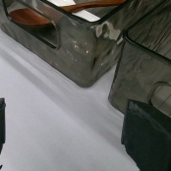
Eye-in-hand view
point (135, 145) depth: 0.093 meters
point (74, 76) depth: 0.212 meters
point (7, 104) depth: 0.199 meters
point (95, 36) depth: 0.167 meters
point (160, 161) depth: 0.076 meters
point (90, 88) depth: 0.216 meters
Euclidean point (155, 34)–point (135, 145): 0.145 meters
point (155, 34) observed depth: 0.212 meters
